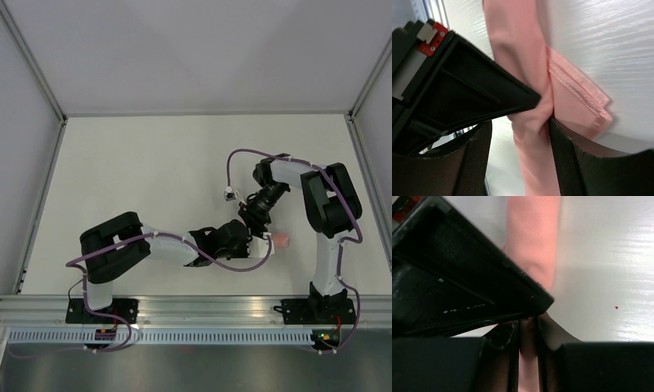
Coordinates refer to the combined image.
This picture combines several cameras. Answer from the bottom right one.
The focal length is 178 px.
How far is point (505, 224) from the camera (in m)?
0.163
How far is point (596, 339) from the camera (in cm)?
13.8
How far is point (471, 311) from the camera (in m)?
0.083
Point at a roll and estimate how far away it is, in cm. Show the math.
Pixel: (532, 230)
Edges: (507, 230), (557, 233)
Span in the image = sqrt((557 - 507)^2 + (233 - 230)^2) = 50 px
Real span: about 3.8 cm
Distance = focal length * real span / span in the image = 178 * 3.8 / 50 = 13.5 cm
